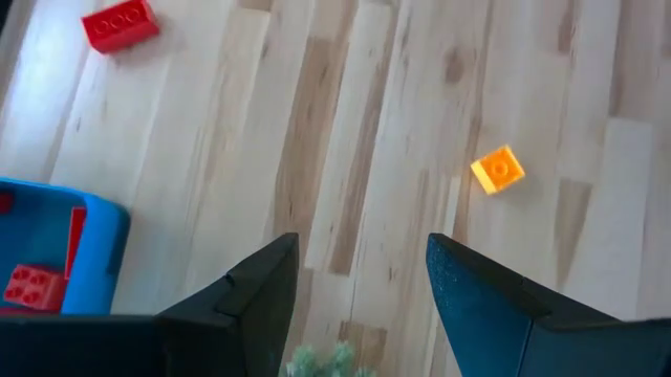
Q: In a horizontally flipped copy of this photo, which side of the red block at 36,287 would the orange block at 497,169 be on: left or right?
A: left
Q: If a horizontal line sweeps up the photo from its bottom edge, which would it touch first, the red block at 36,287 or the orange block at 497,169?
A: the red block
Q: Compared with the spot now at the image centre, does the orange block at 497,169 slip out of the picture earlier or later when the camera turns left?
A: earlier
